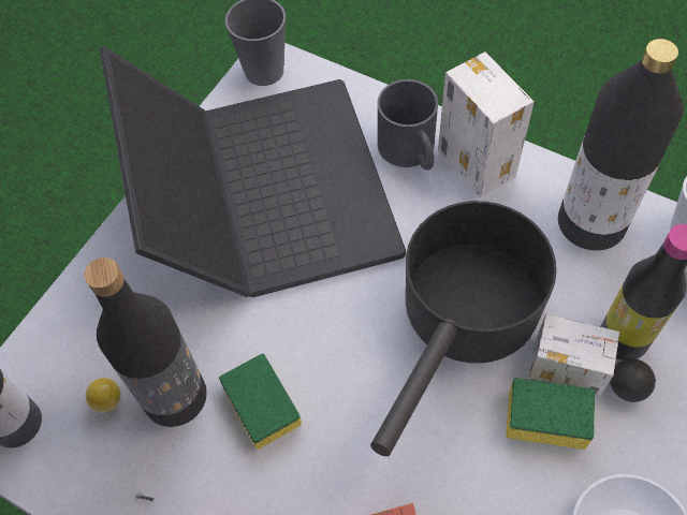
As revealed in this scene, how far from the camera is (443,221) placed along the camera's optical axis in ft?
3.334

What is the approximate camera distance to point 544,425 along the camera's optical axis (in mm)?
916

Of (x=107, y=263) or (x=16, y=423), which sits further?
(x=16, y=423)

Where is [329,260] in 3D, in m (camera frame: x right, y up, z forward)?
(-0.018, -0.003, 1.062)

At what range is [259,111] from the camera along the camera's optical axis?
46.62 inches

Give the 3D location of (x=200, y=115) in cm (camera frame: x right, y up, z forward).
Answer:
(-19.8, 19.7, 116.8)

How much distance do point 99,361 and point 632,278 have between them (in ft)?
2.036

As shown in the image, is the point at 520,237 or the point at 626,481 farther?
the point at 520,237

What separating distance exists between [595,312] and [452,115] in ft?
0.986

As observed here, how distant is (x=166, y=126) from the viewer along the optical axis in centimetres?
107.4

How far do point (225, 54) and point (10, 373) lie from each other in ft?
4.455

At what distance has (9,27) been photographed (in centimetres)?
226.9

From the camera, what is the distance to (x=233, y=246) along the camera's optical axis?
1063mm

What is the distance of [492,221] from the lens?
3.361 ft

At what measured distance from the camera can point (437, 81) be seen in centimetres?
212.0

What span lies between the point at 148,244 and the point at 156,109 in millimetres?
238

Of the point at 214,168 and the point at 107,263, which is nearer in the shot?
the point at 107,263

